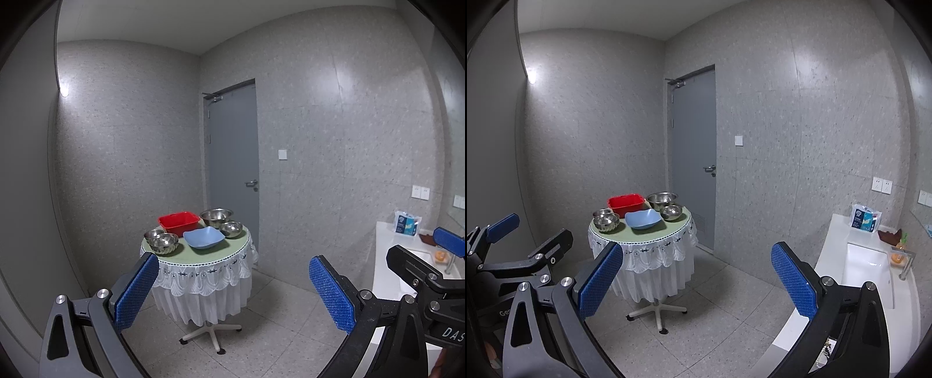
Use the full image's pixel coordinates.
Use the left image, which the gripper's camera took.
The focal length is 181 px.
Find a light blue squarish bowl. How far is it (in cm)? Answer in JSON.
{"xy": [204, 238], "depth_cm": 92.7}
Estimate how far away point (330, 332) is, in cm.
96.5
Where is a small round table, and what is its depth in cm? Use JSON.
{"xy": [232, 254], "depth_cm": 80.3}
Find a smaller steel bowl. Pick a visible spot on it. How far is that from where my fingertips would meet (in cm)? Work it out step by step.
Where the fingertips would meet: at (232, 243), depth ≈ 13.1 cm
Smaller steel bowl: at (231, 229), depth ≈ 98.7 cm
Forward = object depth − fingertip depth = 98.7 − 13.1 = 85.6 cm
Right of the fingertips ≈ -1.0 cm
Down from the fingertips ≈ 14.4 cm
Distance = √(forward² + right² + down²) = √(85.6² + (-1.0)² + 14.4²) = 86.8 cm
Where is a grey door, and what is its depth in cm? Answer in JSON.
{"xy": [232, 163], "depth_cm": 212.0}
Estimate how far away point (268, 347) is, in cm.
93.9
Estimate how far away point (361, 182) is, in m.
1.135
